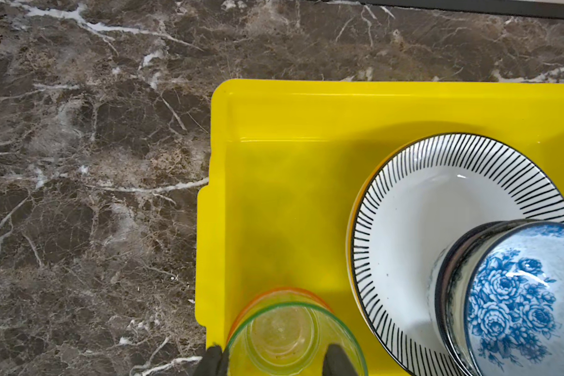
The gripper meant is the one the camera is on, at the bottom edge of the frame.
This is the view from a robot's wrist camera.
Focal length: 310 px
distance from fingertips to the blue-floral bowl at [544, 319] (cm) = 25.3
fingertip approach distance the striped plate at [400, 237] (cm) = 17.3
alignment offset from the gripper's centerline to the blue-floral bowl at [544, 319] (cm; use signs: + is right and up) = [+20.7, -10.0]
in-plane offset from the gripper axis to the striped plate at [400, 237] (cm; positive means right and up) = [+11.9, -7.7]
